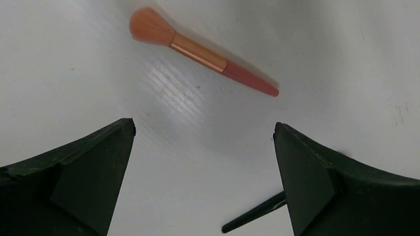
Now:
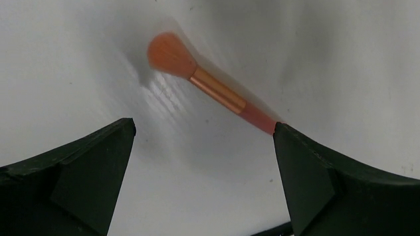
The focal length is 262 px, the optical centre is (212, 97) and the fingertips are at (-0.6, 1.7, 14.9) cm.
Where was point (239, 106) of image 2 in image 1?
[221, 65]
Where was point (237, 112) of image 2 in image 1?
[220, 70]
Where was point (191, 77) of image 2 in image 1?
[172, 43]
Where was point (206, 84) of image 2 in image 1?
[186, 48]
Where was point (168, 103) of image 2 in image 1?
[159, 74]
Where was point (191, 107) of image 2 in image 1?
[180, 74]
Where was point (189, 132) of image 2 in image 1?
[185, 100]
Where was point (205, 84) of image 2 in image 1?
[185, 49]
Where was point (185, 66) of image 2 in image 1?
[164, 34]
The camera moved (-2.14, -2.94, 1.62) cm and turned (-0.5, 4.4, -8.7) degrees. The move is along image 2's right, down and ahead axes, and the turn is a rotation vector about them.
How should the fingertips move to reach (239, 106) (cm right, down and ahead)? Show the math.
In image 1: (221, 65)
Lens distortion: small
With the camera's turn undone = (221, 65) rotated by (0.5, -4.4, 8.7) degrees = (206, 63)
Shift in y = 63 - 106 = -43 px
Pixels from centre = 63 - 97 = -34 px
Depth = (focal length · move down - pixels from centre · move ahead) / shift = (262 · (-2.94) - (-34) · 1.62) / (-43) = (-770.28 - (-55.08)) / (-43) = -715.2 / (-43) = 16.6 cm
Right of the camera = (x - centre x) · depth / focal length = (239 - 212) · 16.6 / 262 = 1.7 cm
Down from the camera = (y - centre y) · depth / focal length = (106 - 97) · 16.6 / 262 = 0.6 cm
From the fingertips = (right, down, depth) - fingertips = (1.7, 0.6, 16.6) - (-0.6, 1.7, 14.9) = (2.3, -1.1, 1.7) cm
Between the fingers? no
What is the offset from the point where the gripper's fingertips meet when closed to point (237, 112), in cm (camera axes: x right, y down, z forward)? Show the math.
In image 1: (220, 70)
Lens distortion: small
With the camera's turn undone = (220, 70) rotated by (0.5, -4.4, 8.7) degrees = (204, 68)
Shift in y = 68 - 112 = -44 px
Pixels from centre = 68 - 97 = -29 px
Depth = (focal length · move down - pixels from centre · move ahead) / shift = (262 · (-2.94) - (-29) · 1.62) / (-44) = (-770.28 - (-46.98)) / (-44) = -723.3 / (-44) = 16.4 cm
Right of the camera = (x - centre x) · depth / focal length = (237 - 212) · 16.4 / 262 = 1.6 cm
Down from the camera = (y - centre y) · depth / focal length = (112 - 97) · 16.4 / 262 = 0.9 cm
From the fingertips = (right, down, depth) - fingertips = (1.6, 0.9, 16.4) - (-0.6, 1.7, 14.9) = (2.2, -0.8, 1.5) cm
Between the fingers? no
